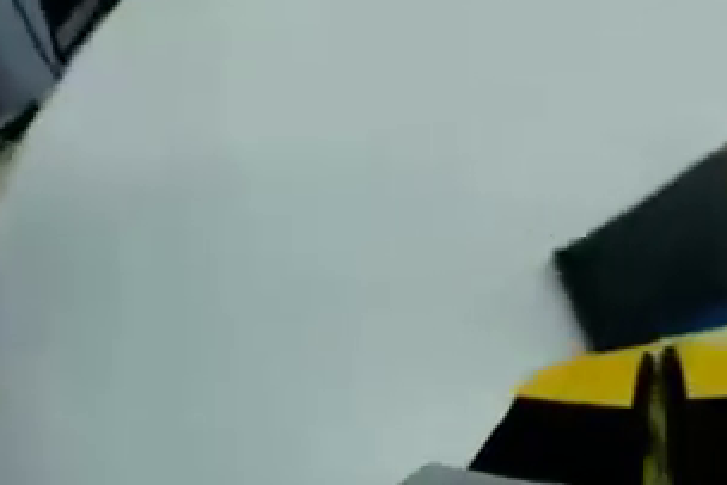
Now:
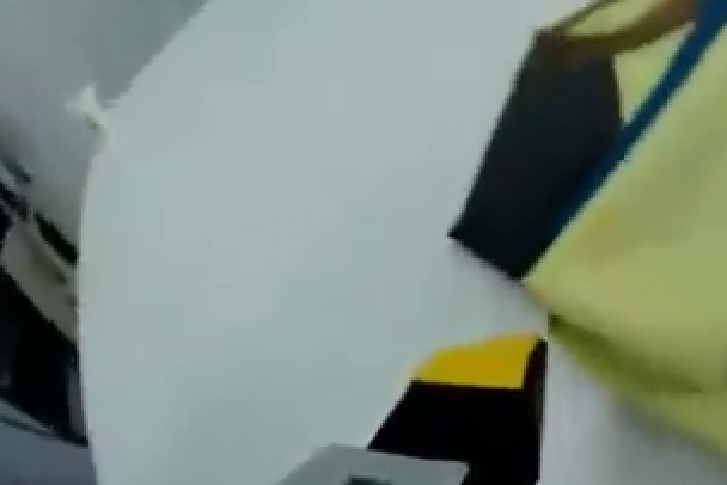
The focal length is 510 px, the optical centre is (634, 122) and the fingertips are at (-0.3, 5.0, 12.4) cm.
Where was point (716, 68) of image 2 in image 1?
out of view
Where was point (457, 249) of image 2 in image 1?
[553, 277]
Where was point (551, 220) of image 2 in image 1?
[653, 323]
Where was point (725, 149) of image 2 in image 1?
out of view
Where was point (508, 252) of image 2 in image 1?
[598, 320]
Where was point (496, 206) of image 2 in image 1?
[613, 259]
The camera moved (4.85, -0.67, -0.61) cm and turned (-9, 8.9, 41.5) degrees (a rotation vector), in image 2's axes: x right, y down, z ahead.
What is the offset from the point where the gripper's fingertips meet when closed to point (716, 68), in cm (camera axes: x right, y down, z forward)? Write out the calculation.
In image 1: out of view, so can't triangulate
Depth by eye ~ 22.3 cm
Right of the camera = (x - centre x) * depth / focal length = (716 - 634) * 22.3 / 510 = 3.6 cm
Down from the camera = (y - centre y) * depth / focal length = (68 - 122) * 22.3 / 510 = -2.4 cm
Offset = (right, down, depth) - fingertips = (3.6, -2.4, 22.3) - (-0.3, 5.0, 12.4) = (3.9, -7.4, 9.9) cm
Is that point where the fingertips would close? no
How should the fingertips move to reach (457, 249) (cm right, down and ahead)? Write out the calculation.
In image 1: (553, 277)
Lens distortion: too large to triangulate
Depth by eye ~ 20.1 cm
Right of the camera ~ -7.4 cm
Down from the camera ~ 5.4 cm
Offset = (right, down, depth) - fingertips = (-7.4, 5.4, 20.1) - (-0.3, 5.0, 12.4) = (-7.1, 0.4, 7.7) cm
Is that point where the fingertips would close? no
